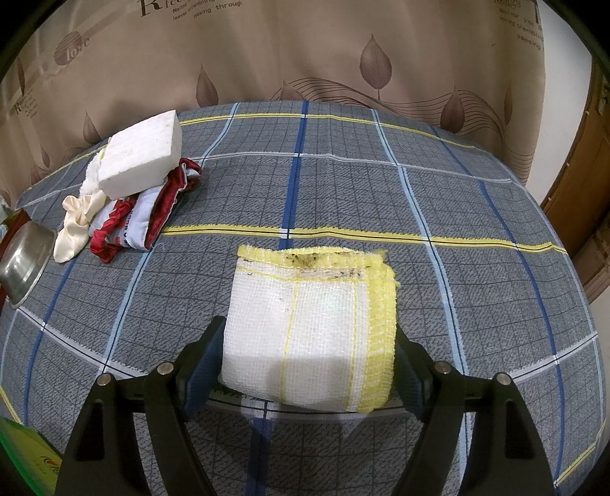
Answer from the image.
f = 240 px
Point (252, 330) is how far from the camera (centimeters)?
Approximately 9.1 centimeters.
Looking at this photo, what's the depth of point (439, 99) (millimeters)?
Around 274 millimeters.
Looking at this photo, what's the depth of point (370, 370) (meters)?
I'd say 0.079 meters.
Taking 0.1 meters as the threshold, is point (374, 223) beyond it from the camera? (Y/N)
Y
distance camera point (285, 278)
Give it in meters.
That's 0.098 meters.
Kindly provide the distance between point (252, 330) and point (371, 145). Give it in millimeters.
I get 246 millimeters.
